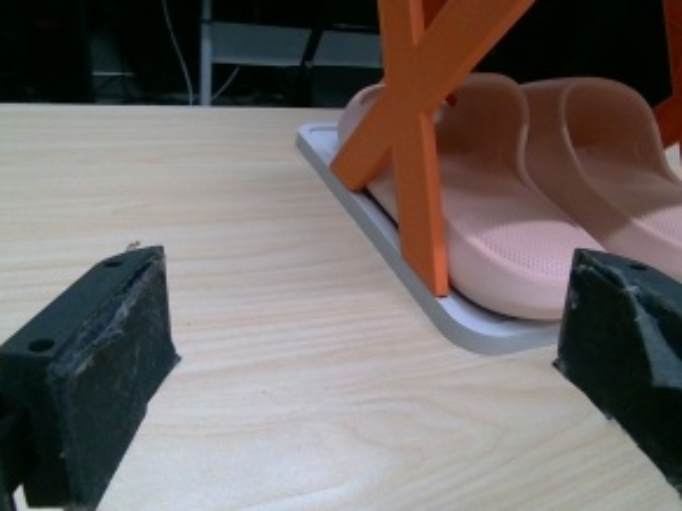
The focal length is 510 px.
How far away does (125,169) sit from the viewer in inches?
13.21

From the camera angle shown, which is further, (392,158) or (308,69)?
(308,69)

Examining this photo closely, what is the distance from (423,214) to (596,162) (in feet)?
0.567

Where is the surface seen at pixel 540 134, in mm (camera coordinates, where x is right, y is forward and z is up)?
(131, 339, 80)

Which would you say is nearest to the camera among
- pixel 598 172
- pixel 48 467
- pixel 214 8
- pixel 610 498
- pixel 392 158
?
pixel 48 467

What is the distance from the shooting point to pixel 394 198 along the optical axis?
299mm

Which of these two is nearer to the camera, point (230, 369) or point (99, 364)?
point (99, 364)

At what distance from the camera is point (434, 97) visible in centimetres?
23.7

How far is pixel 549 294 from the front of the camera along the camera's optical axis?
232mm

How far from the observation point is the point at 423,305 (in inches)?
10.19

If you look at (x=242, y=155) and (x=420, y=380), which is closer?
(x=420, y=380)

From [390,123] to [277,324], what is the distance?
0.123m

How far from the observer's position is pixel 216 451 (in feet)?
0.584

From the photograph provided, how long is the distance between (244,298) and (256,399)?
0.202ft

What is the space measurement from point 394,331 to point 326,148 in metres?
0.193

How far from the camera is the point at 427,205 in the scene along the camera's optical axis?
24.9 centimetres

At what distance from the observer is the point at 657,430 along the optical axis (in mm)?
78

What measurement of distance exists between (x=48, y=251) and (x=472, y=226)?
0.216m

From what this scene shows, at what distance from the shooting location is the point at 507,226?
0.853ft

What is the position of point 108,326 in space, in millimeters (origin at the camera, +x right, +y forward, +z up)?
(-34, 72, -10)

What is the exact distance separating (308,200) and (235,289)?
107 mm

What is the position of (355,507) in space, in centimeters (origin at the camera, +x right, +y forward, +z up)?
(0.5, 17.0, -8.4)

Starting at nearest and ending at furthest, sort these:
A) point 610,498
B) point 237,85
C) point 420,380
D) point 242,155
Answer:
point 610,498
point 420,380
point 242,155
point 237,85
